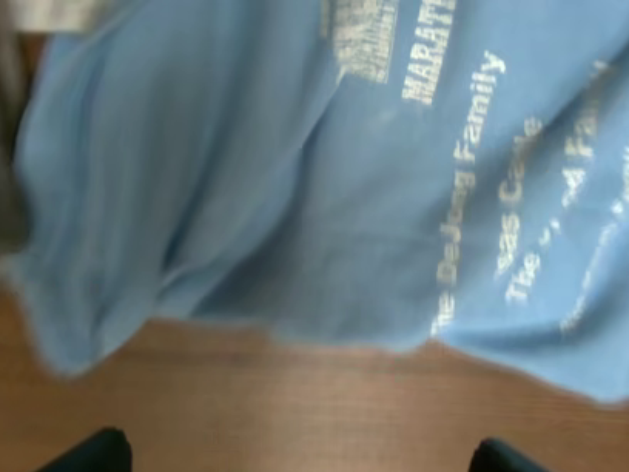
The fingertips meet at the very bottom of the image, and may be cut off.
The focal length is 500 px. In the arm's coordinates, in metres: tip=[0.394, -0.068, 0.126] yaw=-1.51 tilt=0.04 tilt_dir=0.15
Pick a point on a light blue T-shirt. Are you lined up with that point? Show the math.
Light blue T-shirt: at (481, 175)
Going straight down, the gripper lands at: (303, 230)
Offset right in the image ≈ 0.075 m
Offset up in the image ≈ 0.025 m
Image right, in the arm's axes = (cos(yaw), sin(yaw)) = (cos(-1.51), sin(-1.51)) = (0.061, -0.998)
Image up, in the arm's axes = (-sin(yaw), cos(yaw)) = (0.998, 0.061)
Move = offset right * image right + offset up * image up = 0.075 * (0.061, -0.998) + 0.025 * (0.998, 0.061) = (0.030, -0.073) m
New position = tip + move = (0.394, -0.068) + (0.030, -0.073) = (0.424, -0.141) m
Distance to move = sqrt(0.030^2 + (-0.073)^2) = 0.079 m
Lined up (within 0.02 m)? 0.079 >= 0.02, so no
